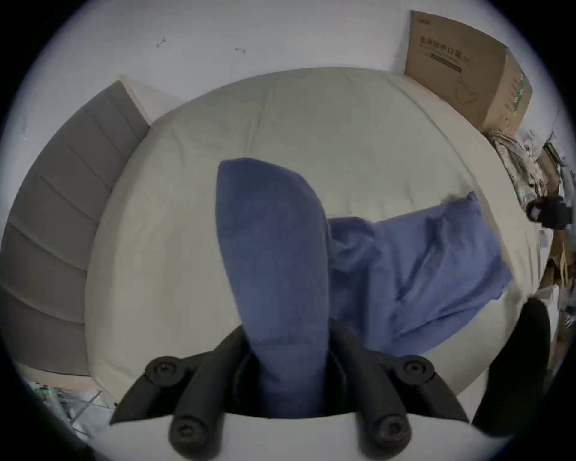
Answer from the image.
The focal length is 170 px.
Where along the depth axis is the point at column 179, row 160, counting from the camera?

341 millimeters.

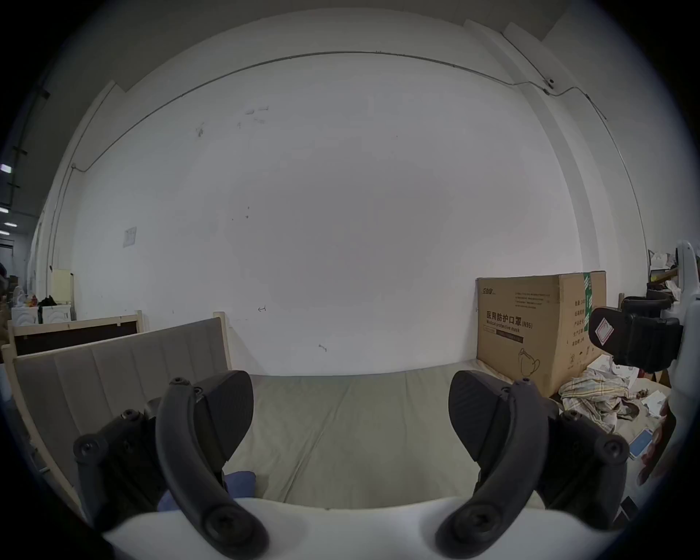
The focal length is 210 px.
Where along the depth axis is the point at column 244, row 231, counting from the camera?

1093 millimeters.

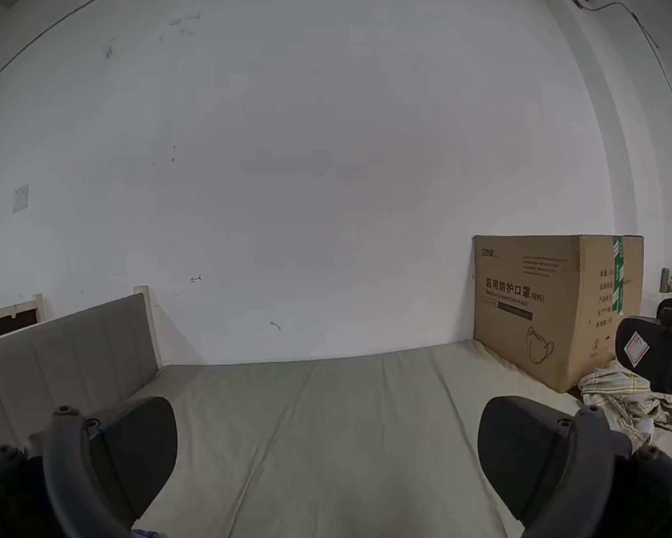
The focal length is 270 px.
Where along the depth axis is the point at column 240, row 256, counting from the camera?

1076 millimeters.

